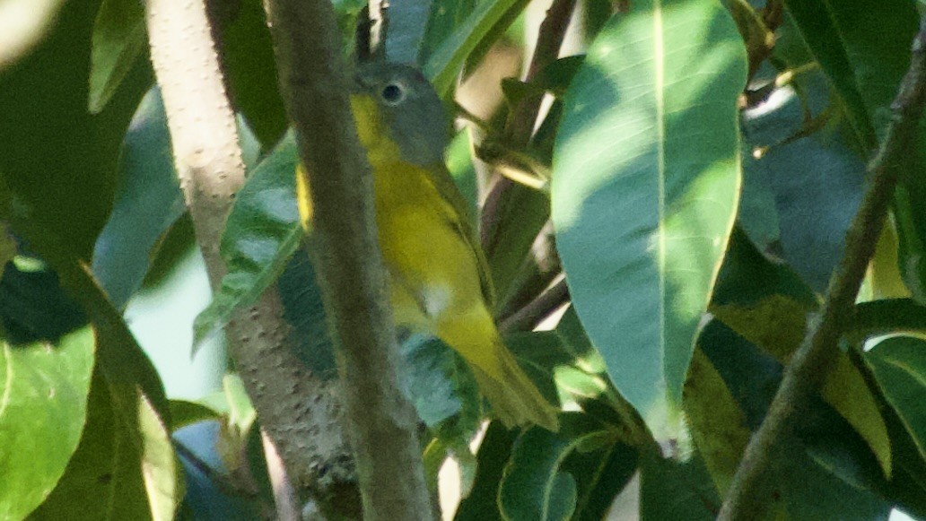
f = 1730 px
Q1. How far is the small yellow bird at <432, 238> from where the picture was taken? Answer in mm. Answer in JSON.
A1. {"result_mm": 444}

